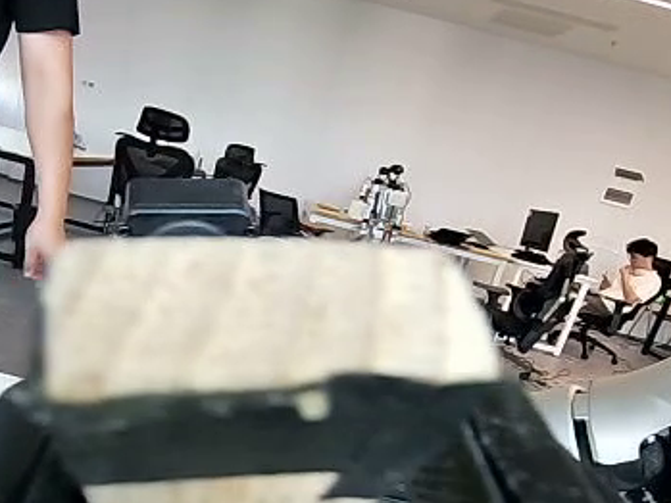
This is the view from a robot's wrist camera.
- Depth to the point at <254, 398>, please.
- 5.2 cm or so.
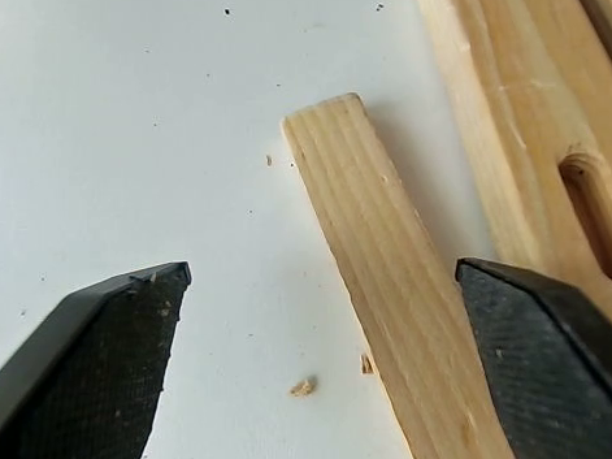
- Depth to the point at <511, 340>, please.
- 7.3 cm or so.
